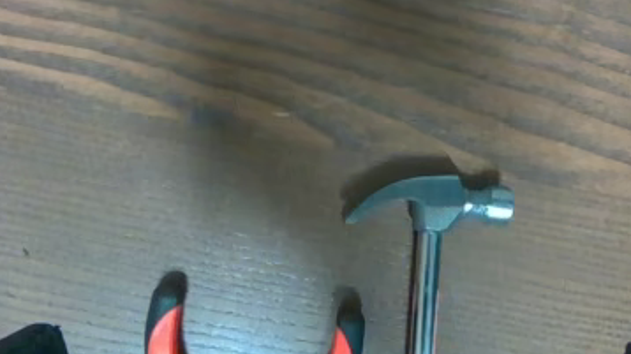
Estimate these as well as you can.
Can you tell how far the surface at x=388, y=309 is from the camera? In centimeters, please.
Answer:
23.3 cm
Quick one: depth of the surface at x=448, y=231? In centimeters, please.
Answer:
23.5 cm
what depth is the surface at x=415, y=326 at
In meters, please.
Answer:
0.229 m
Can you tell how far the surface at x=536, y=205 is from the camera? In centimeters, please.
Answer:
23.8 cm
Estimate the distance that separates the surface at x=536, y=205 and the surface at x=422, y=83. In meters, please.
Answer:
0.071 m
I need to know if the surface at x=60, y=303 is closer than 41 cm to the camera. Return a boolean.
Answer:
true
